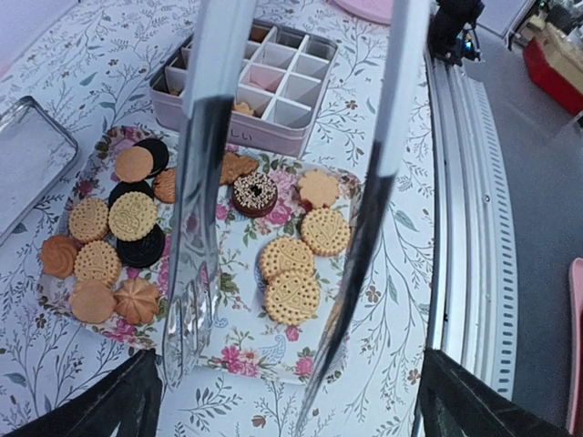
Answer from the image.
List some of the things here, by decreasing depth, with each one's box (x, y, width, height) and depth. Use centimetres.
pink compartment box: [150, 21, 187, 136]; 32.0 cm
brown flower-shaped cookie: [298, 169, 42, 39]; 30.6 cm
brown flower-shaped cookie: [220, 152, 39, 34]; 30.4 cm
black sandwich cookie: [134, 137, 35, 41]; 29.9 cm
round beige cookie: [301, 208, 50, 49]; 29.0 cm
chocolate donut cookie: [232, 172, 46, 46]; 28.9 cm
black sandwich cookie: [108, 181, 47, 27]; 27.5 cm
round beige cookie: [260, 237, 55, 44]; 27.3 cm
round beige cookie: [108, 192, 50, 49]; 25.6 cm
round beige cookie: [68, 198, 40, 46]; 25.6 cm
round beige cookie: [265, 270, 56, 55]; 25.3 cm
black sandwich cookie: [117, 225, 49, 44]; 25.2 cm
floral rectangular placemat: [38, 127, 323, 256]; 24.8 cm
round beige cookie: [74, 241, 48, 46]; 24.3 cm
brown flower-shaped cookie: [115, 278, 44, 47]; 23.4 cm
round beige cookie: [69, 279, 47, 45]; 22.1 cm

